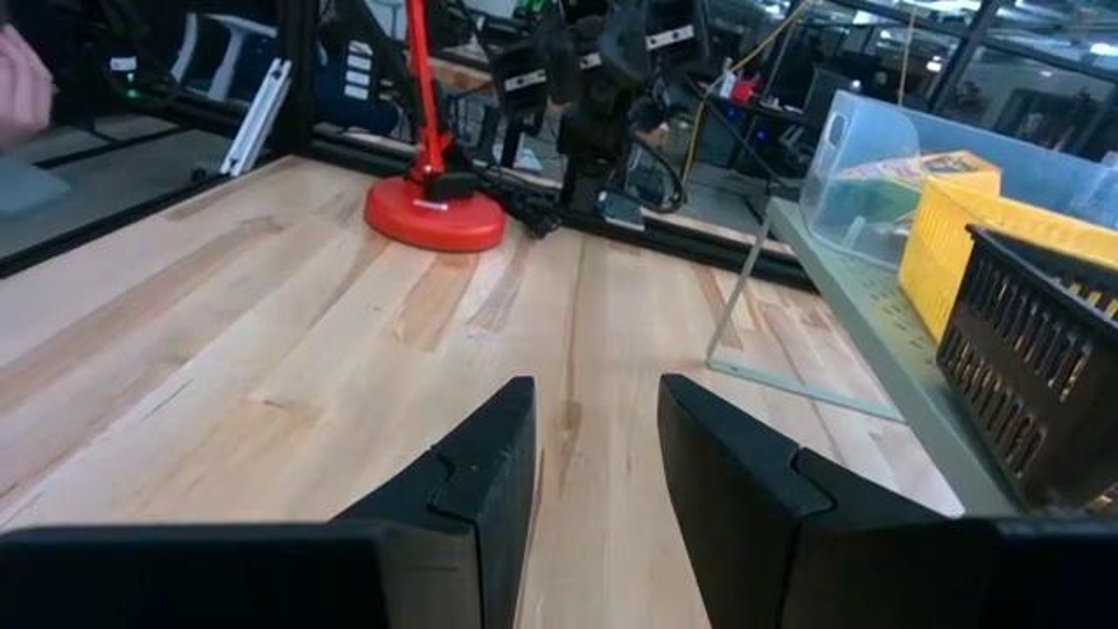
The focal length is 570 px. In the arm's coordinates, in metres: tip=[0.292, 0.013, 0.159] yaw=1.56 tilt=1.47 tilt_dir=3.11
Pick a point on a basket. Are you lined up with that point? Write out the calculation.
Basket: at (1026, 357)
Going straight down, the gripper lands: below the image
Offset right in the image ≈ 0.128 m
Offset up in the image ≈ 0.053 m
Image right, in the arm's axes = (cos(yaw), sin(yaw)) = (cos(1.56), sin(1.56)) = (0.011, 1.000)
Image up, in the arm's axes = (-sin(yaw), cos(yaw)) = (-1.000, 0.011)
Move = offset right * image right + offset up * image up = 0.128 * (0.011, 1.000) + 0.053 * (-1.000, 0.011) = (-0.052, 0.129) m
Target = tip + move = (0.292, 0.013) + (-0.052, 0.129) = (0.240, 0.142) m
Distance to move = sqrt((-0.052)^2 + 0.129^2) = 0.139 m
Lined up (within 0.02 m)? 0.139 >= 0.02, so no
